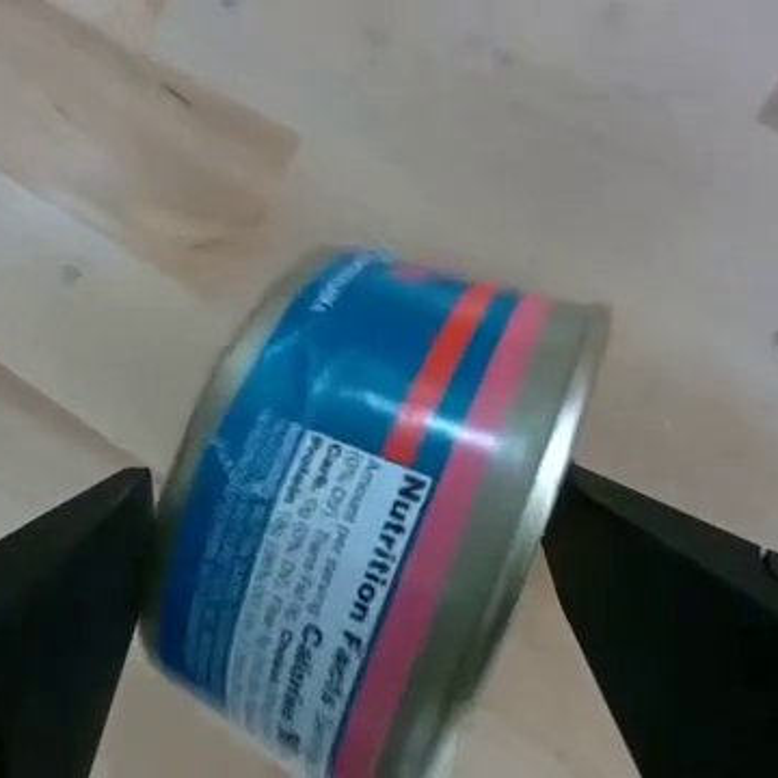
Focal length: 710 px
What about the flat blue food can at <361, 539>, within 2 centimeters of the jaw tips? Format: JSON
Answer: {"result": false}
